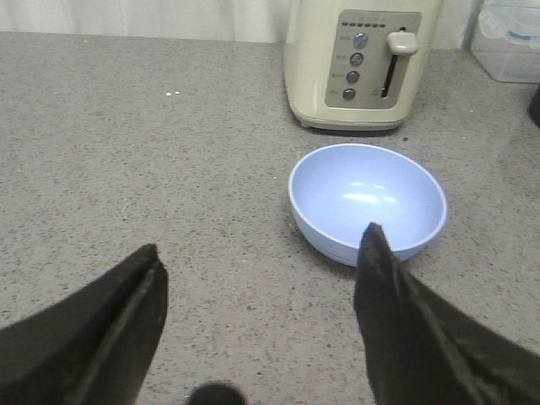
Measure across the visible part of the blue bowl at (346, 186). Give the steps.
Real size ~ 13.2 cm
Opposite edges: (292, 211), (443, 193)
Apparent size = sqrt((443 - 292)**2 + (211 - 193)**2) = 152 px
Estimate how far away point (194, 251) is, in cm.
36.7
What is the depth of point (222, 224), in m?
0.392
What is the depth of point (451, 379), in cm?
7.0
